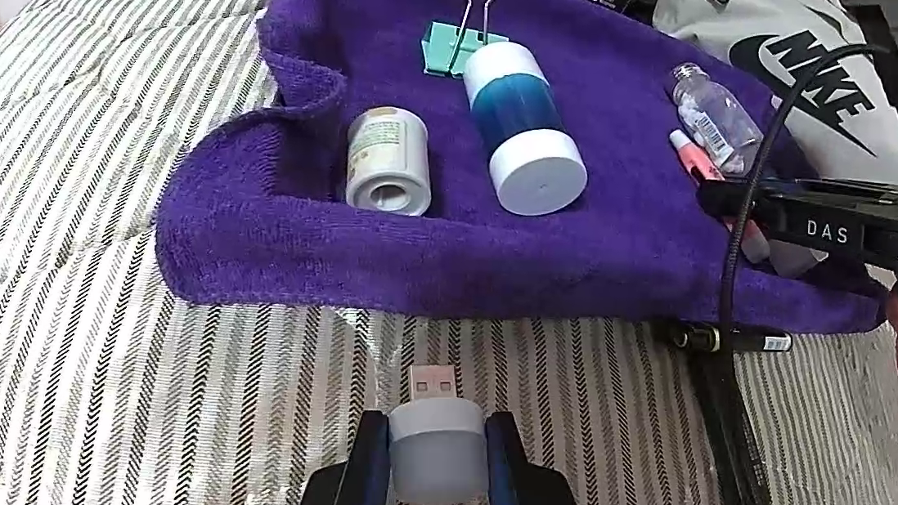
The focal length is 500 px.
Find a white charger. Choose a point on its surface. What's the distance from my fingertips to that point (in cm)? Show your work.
Where the fingertips would meet: pixel (434, 430), depth: about 13.1 cm
White charger: pixel (440, 449), depth: about 10.6 cm
Forward = object depth - fingertip depth = 10.6 - 13.1 = -2.5 cm
Right of the fingertips: about 0.1 cm
Down from the fingertips: about -0.2 cm
Distance = sqrt(forward^2 + right^2 + down^2) = sqrt((-2.5)^2 + 0.1^2 + (-0.2)^2) = 2.5 cm
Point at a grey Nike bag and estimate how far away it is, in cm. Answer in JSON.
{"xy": [780, 17], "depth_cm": 27.8}
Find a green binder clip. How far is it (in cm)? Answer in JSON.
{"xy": [449, 46], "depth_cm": 22.5}
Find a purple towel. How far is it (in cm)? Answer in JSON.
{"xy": [253, 221], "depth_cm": 12.5}
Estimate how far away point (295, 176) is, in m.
0.139
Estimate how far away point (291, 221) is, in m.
0.127
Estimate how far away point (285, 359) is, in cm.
14.6
